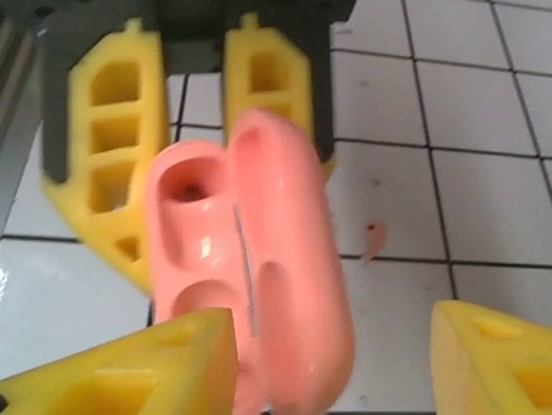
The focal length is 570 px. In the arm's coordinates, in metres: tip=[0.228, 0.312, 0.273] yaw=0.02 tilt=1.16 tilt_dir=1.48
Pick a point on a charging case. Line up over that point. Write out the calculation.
Charging case: pixel (257, 279)
Where the gripper would land: (325, 343)
Gap right in the image ≈ -0.012 m
Gap up in the image ≈ 0.015 m
Image right, in the arm's axes = (cos(yaw), sin(yaw)) = (cos(0.02), sin(0.02)) = (1.000, 0.020)
Image up, in the arm's axes = (-sin(yaw), cos(yaw)) = (-0.020, 1.000)
Move = gap right × image right + gap up × image up = -0.012 × (1.000, 0.020) + 0.015 × (-0.020, 1.000) = (-0.012, 0.015) m
Goal = tip + move = (0.228, 0.312) + (-0.012, 0.015) = (0.216, 0.327) m
Distance to move = √((-0.012)² + 0.015²) = 0.019 m
Lined up before the move (within 0.02 m)? 0.019 < 0.02, so yes
